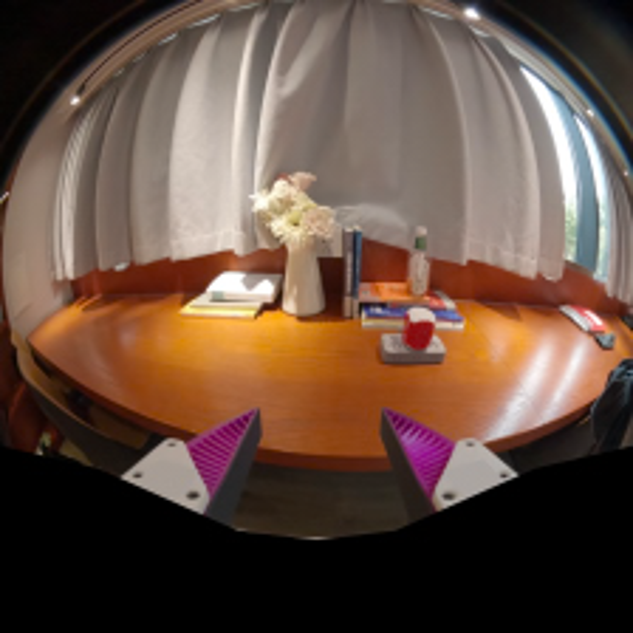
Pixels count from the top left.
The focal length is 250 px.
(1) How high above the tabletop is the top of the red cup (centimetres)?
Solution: 10.6
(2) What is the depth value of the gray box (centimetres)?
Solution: 48.1
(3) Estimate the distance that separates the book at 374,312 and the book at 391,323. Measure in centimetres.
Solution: 5.8
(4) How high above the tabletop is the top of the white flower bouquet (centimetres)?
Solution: 37.6
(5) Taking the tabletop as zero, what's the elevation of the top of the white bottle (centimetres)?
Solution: 24.0
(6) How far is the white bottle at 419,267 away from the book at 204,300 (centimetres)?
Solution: 67.4
